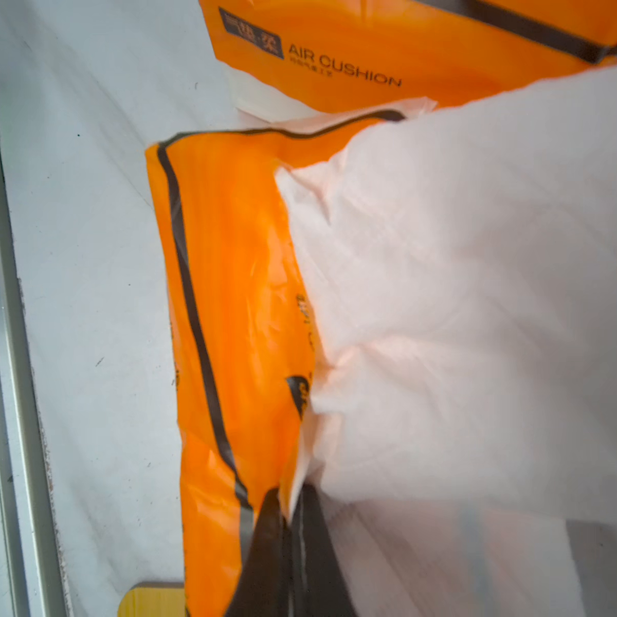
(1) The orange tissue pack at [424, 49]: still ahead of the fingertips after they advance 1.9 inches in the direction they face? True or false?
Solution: True.
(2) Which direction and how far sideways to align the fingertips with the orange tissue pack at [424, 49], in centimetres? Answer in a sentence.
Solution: The lateral move that lines the hand up with the orange tissue pack at [424, 49] is 3.9 centimetres to the right.
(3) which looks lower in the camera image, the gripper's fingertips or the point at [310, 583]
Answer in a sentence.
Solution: The point at [310, 583] is lower in the camera image.
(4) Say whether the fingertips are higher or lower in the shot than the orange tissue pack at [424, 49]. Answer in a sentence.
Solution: The fingertips are lower in the shot.
